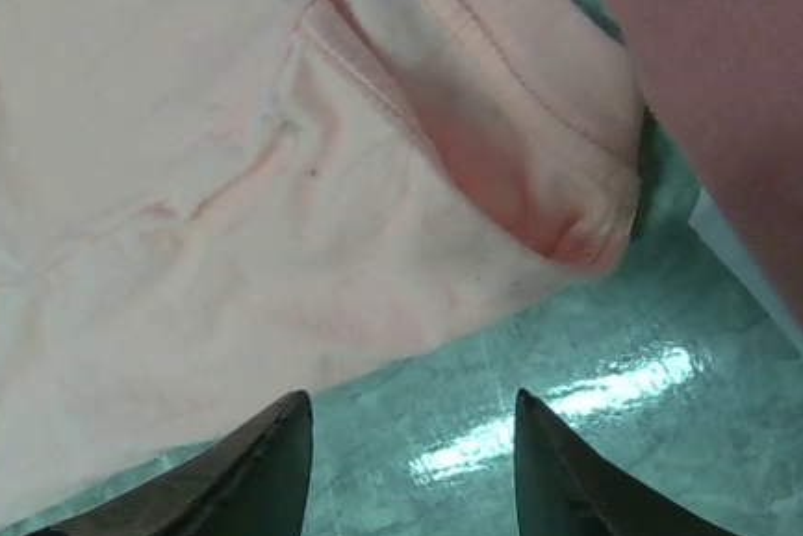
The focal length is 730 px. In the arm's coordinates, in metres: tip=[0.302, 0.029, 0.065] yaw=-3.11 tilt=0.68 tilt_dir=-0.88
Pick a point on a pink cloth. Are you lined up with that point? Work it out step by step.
Pink cloth: at (188, 149)
Where the gripper would land if lowered vertically: (509, 324)
Error right in the image ~ -0.105 m
Error up in the image ~ 0.041 m
Image right, in the arm's axes = (cos(yaw), sin(yaw)) = (cos(-3.11), sin(-3.11)) = (-1.000, -0.032)
Image up, in the arm's axes = (-sin(yaw), cos(yaw)) = (0.032, -1.000)
Move = error right * image right + error up * image up = -0.105 * (-1.000, -0.032) + 0.041 * (0.032, -1.000) = (0.106, -0.038) m
Target = tip + move = (0.302, 0.029) + (0.106, -0.038) = (0.408, -0.009) m
Length of the move = sqrt(0.106**2 + (-0.038)**2) = 0.113 m
Lined up (within 0.02 m)? 0.113 >= 0.02, so no
